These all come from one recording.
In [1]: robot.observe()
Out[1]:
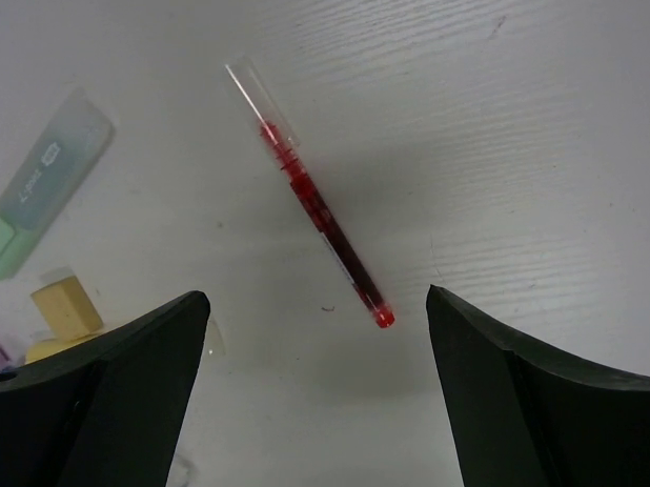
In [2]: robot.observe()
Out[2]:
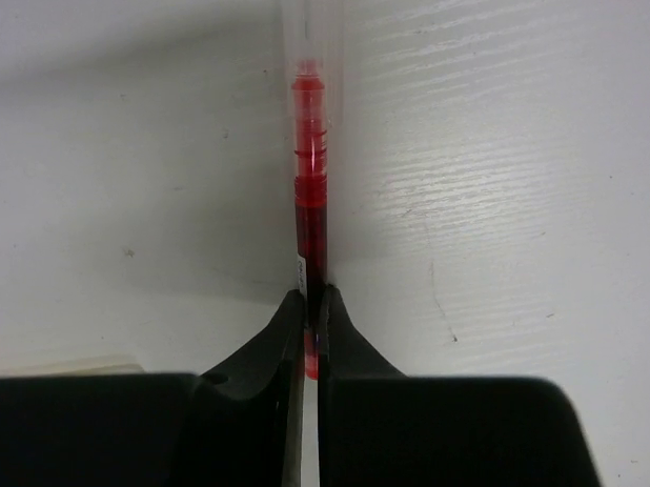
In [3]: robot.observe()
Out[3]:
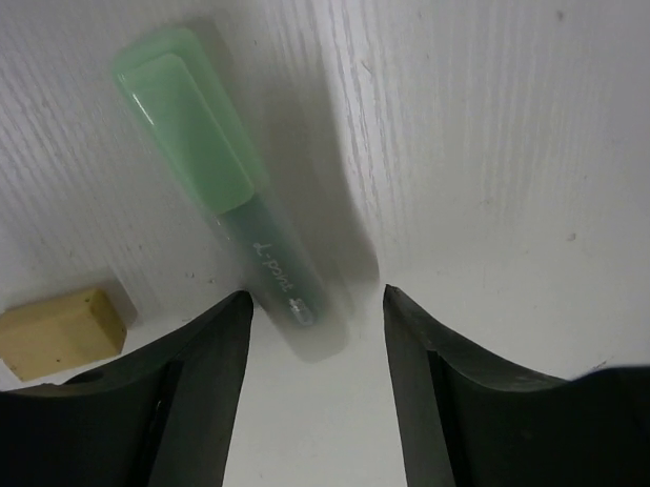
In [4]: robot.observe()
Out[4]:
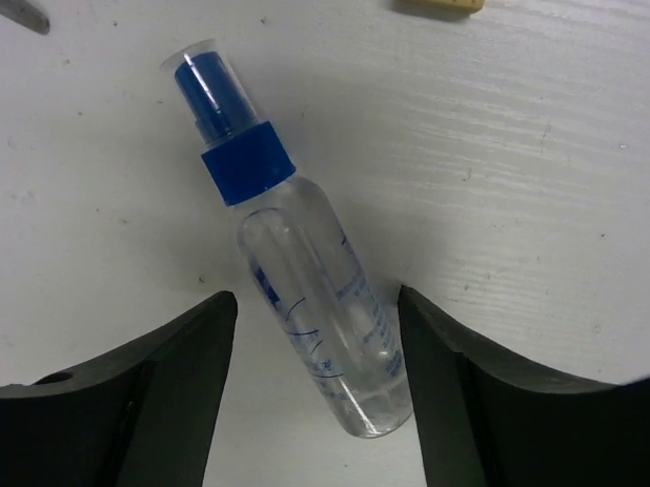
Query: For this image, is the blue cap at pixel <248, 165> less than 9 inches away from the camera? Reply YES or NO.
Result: YES
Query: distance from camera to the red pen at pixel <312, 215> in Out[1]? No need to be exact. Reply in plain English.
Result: It's roughly 8 inches from the lens.
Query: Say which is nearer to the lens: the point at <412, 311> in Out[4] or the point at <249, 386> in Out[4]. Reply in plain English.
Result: Should be the point at <412, 311> in Out[4].
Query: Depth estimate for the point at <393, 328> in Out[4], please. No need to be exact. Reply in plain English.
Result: About 6 inches.
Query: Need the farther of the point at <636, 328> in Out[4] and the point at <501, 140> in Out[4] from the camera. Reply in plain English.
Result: That would be the point at <636, 328> in Out[4].
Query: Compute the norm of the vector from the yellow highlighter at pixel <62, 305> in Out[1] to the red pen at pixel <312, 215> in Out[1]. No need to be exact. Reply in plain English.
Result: I get 6 inches.
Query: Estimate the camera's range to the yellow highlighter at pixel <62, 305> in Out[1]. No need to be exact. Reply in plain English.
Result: It's about 9 inches away.
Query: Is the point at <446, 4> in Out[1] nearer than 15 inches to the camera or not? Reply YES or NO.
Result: YES
